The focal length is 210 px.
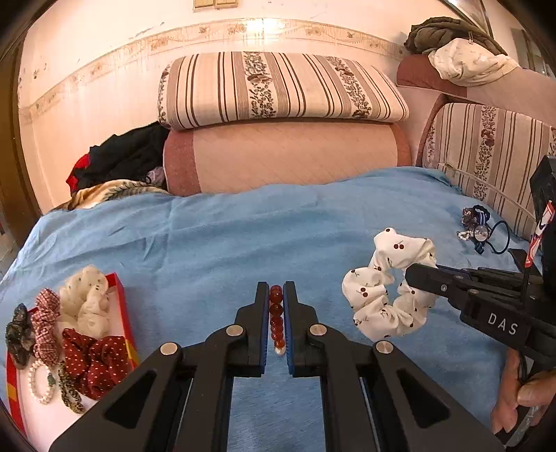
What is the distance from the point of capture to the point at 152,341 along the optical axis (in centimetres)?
18.7

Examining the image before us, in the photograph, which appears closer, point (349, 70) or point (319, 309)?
point (319, 309)

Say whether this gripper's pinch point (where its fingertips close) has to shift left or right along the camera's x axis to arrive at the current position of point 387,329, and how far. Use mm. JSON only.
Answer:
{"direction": "right", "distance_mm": 80}

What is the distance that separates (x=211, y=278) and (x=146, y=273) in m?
0.11

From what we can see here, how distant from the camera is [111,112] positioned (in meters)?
0.55

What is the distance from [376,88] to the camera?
1.660ft

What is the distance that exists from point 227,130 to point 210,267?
1.235 ft

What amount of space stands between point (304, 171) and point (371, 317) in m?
0.48

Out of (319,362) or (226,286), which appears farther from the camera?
(226,286)

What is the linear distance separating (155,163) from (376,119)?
26.59 inches

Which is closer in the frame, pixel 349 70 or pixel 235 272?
pixel 235 272

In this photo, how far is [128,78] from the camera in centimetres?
50.1

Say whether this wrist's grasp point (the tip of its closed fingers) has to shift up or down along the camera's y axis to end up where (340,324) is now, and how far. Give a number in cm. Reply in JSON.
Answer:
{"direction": "down", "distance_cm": 6.5}

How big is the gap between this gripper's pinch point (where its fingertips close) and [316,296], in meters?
0.13

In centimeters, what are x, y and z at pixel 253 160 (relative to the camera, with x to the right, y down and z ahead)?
(-5.9, -18.5, 52.4)

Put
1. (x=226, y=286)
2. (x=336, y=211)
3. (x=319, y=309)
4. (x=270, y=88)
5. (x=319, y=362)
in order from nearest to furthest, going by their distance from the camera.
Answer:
(x=319, y=362) < (x=319, y=309) < (x=226, y=286) < (x=336, y=211) < (x=270, y=88)

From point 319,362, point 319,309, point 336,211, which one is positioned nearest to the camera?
point 319,362

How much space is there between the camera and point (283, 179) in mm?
557

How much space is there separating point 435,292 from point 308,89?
0.54 metres

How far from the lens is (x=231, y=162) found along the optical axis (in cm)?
51.5

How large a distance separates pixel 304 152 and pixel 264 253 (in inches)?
13.90

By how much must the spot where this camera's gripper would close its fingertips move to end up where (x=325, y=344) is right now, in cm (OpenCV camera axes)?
(1.8, 0.6, -6.1)

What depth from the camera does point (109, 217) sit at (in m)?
0.40

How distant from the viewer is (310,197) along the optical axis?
45.2cm

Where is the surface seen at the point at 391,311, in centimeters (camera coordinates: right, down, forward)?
(8.6, 5.9, 13.7)

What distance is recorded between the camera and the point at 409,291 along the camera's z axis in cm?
14.1

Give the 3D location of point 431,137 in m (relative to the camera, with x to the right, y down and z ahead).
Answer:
(0.554, -0.341, 0.560)
